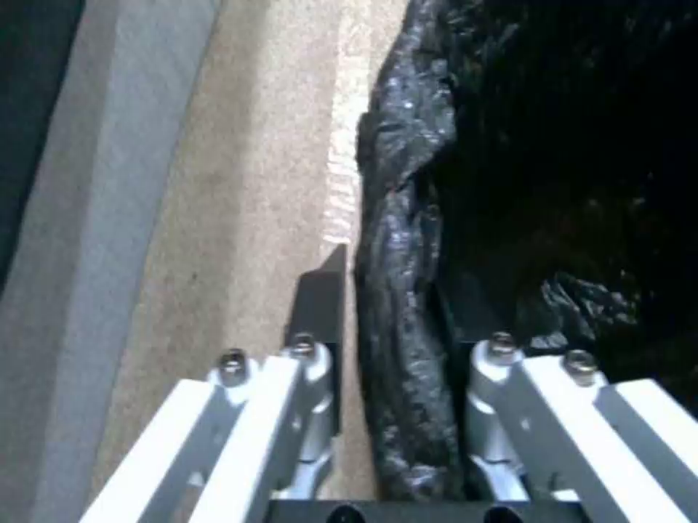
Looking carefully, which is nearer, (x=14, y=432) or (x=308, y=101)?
(x=14, y=432)

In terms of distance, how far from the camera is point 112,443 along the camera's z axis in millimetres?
340

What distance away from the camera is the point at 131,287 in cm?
35.9

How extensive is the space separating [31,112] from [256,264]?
0.659 ft

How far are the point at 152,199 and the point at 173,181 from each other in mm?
37

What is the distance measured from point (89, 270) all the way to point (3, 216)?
119mm

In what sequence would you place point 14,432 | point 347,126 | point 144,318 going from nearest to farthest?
point 14,432, point 144,318, point 347,126

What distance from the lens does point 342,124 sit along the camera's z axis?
41.1 centimetres

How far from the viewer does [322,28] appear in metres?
0.449

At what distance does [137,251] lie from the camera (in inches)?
14.23

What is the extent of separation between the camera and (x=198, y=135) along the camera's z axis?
0.419m

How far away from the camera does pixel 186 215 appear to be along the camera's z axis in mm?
394

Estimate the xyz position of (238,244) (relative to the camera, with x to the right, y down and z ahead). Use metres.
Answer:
(-0.121, -0.017, 0.380)

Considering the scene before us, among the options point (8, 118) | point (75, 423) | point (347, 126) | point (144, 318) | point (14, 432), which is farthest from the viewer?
point (347, 126)

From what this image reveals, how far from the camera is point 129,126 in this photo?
326 mm

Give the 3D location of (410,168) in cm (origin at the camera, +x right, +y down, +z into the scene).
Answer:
(1.6, -2.1, 10.0)

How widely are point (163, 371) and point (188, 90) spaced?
0.244m

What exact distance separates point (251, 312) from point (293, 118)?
17.8cm

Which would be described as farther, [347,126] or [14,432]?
[347,126]

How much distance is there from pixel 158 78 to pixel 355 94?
0.690 ft

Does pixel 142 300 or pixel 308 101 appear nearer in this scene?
pixel 142 300

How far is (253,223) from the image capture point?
0.386 meters

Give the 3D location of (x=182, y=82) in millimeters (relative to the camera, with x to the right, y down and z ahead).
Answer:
(-194, -158, 405)
